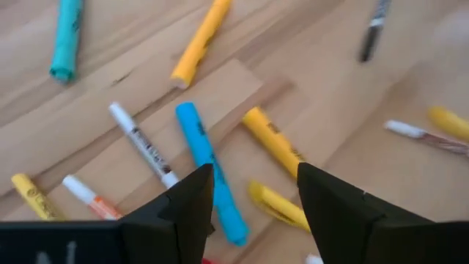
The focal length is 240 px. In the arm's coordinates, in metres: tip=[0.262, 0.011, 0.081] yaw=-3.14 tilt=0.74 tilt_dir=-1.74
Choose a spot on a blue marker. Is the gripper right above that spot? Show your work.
Blue marker: at (225, 201)
Where the gripper would land: (233, 197)
Error right in the picture ≈ -0.007 m
Error up in the picture ≈ -0.003 m
Picture right, in the arm's axes = (cos(yaw), sin(yaw)) = (cos(-3.14), sin(-3.14)) = (-1.000, -0.002)
Picture up, in the arm's axes = (-sin(yaw), cos(yaw)) = (0.002, -1.000)
Move = error right · picture right + error up · picture up = -0.007 · (-1.000, -0.002) + (-0.003) · (0.002, -1.000) = (0.007, 0.003) m
New position = tip + move = (0.262, 0.011) + (0.007, 0.003) = (0.269, 0.014) m
Distance to move = √(0.007² + 0.003²) = 0.008 m
Lined up (within 0.02 m)? 0.008 < 0.02, so yes
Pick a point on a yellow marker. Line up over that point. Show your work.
Yellow marker: at (280, 205)
Where the gripper would land: (233, 197)
Error right in the picture ≈ 0.038 m
Error up in the picture ≈ -0.006 m
Picture right, in the arm's axes = (cos(yaw), sin(yaw)) = (cos(-3.14), sin(-3.14)) = (-1.000, -0.002)
Picture up, in the arm's axes = (-sin(yaw), cos(yaw)) = (0.002, -1.000)
Move = error right · picture right + error up · picture up = 0.038 · (-1.000, -0.002) + (-0.006) · (0.002, -1.000) = (-0.038, 0.006) m
New position = tip + move = (0.262, 0.011) + (-0.038, 0.006) = (0.224, 0.017) m
Distance to move = √((-0.038)² + 0.006²) = 0.038 m
Already lined up (within 0.02 m)? 0.038 ≥ 0.02, so no
